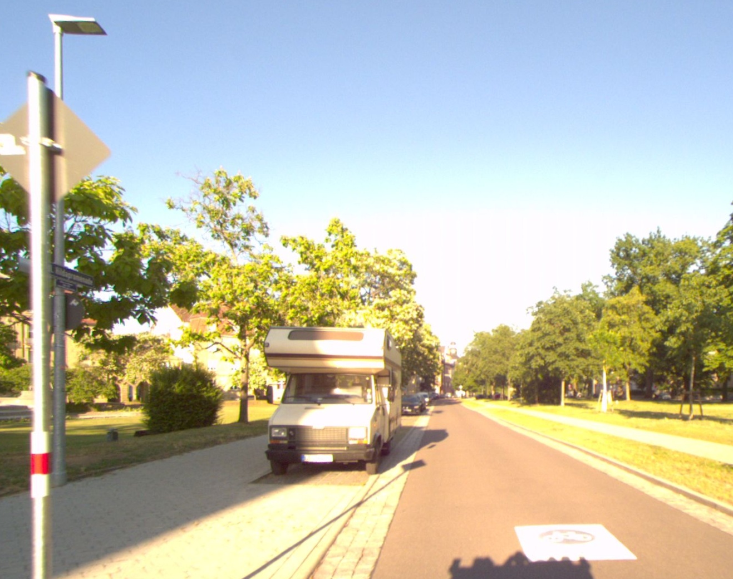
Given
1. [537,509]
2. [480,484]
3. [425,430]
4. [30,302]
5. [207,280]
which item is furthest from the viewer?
[425,430]

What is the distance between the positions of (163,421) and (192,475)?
12.2 meters

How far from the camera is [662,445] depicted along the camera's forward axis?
1359cm

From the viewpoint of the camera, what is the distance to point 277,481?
30.5ft

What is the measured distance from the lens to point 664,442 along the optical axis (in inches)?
575

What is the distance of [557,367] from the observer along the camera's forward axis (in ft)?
116

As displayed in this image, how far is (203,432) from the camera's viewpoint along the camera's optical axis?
18.6 meters

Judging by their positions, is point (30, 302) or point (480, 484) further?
point (30, 302)

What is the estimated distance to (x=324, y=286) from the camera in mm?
20320

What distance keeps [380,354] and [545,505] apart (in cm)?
402

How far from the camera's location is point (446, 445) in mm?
15025

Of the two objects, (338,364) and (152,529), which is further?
(338,364)

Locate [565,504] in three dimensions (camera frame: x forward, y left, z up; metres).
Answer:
(7.33, -3.19, -3.41)

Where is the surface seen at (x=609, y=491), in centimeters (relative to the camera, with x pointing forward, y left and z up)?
(813, -440, -361)

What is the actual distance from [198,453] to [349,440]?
6055mm

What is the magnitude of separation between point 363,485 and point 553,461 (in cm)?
604

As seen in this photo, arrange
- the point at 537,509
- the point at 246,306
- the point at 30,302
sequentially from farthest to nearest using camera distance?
the point at 246,306, the point at 30,302, the point at 537,509

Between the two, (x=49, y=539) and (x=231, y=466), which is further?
(x=231, y=466)

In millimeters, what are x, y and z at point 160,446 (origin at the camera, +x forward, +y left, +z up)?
(13983, 5040, -4031)

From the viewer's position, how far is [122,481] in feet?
32.2

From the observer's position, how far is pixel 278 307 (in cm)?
2220

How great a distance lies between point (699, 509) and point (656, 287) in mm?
57862

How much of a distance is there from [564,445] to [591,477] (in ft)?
19.8
